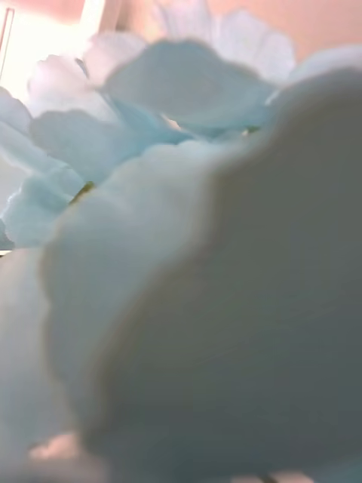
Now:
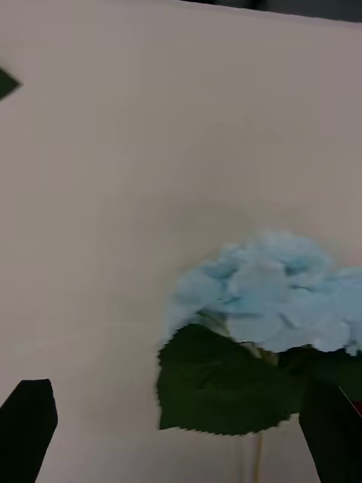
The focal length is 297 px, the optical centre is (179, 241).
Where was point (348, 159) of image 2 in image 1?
out of view
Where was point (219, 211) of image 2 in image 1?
out of view
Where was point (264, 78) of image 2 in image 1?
out of view
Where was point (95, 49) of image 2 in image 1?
out of view
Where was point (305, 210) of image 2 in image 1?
out of view
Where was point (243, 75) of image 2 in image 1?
out of view
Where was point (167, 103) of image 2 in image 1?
out of view
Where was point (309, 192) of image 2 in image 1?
out of view
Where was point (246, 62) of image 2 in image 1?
out of view
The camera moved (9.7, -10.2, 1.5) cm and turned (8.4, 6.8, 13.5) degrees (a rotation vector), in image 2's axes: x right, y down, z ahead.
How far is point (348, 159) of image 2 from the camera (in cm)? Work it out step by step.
Same point in image 1: out of view, so can't triangulate
Depth ≈ 29.7 cm
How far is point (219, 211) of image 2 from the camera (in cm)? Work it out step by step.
Same point in image 1: out of view, so can't triangulate
Depth ≈ 26.6 cm
